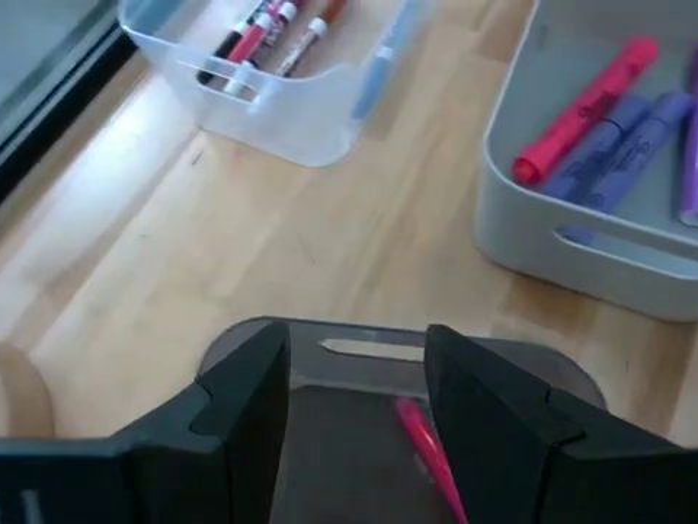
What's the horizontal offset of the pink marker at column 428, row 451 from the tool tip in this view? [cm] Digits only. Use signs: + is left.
-3.8
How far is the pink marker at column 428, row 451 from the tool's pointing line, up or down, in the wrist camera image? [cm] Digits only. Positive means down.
10.0
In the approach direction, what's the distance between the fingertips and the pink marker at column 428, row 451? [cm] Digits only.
8.0
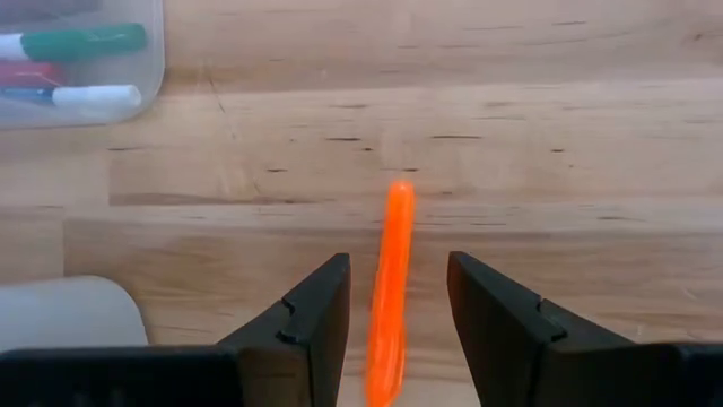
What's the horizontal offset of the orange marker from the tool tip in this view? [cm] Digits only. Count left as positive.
0.2
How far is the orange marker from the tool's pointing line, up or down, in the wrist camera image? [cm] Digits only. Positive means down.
2.5
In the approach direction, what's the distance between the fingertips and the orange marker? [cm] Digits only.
2.6
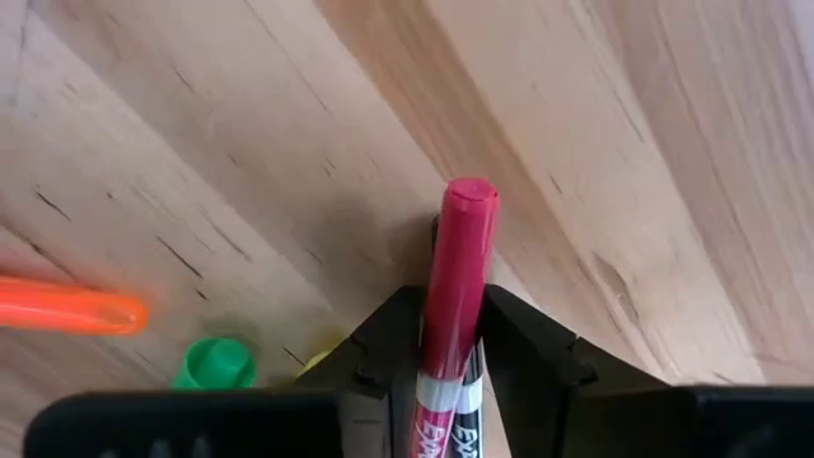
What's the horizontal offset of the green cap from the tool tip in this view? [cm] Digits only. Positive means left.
6.4
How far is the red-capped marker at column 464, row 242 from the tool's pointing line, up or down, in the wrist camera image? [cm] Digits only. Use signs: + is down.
-2.5
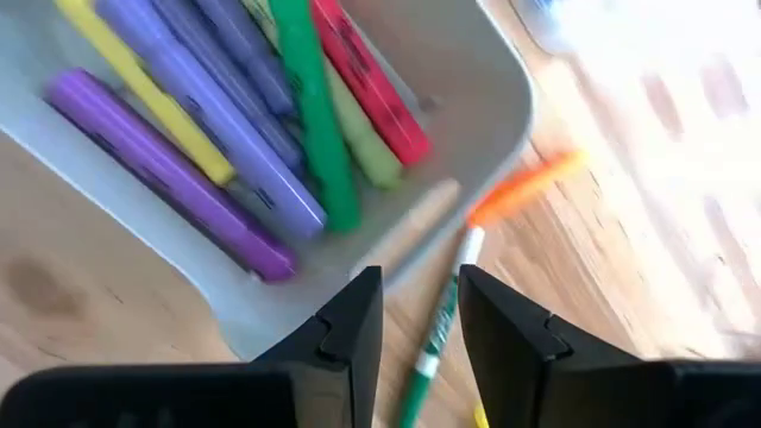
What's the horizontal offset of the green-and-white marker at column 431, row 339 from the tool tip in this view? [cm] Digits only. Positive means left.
-1.4
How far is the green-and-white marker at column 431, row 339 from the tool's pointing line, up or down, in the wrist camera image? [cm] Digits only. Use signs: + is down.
9.1
